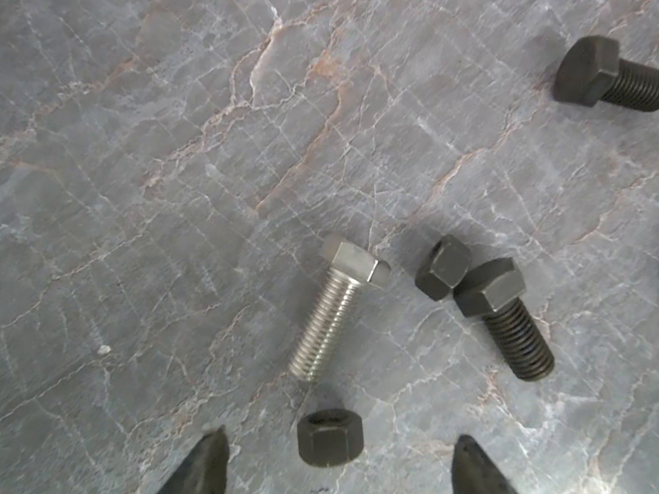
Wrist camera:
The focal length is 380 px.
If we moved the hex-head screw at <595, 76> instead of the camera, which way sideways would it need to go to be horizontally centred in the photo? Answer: left
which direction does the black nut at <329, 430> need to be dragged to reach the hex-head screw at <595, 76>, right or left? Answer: right
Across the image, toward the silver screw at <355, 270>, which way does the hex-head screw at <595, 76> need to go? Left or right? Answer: left
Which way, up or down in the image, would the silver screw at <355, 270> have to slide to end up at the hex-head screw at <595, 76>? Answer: up
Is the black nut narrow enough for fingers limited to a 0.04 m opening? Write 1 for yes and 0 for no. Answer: 1
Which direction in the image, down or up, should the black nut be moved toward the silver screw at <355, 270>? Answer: up
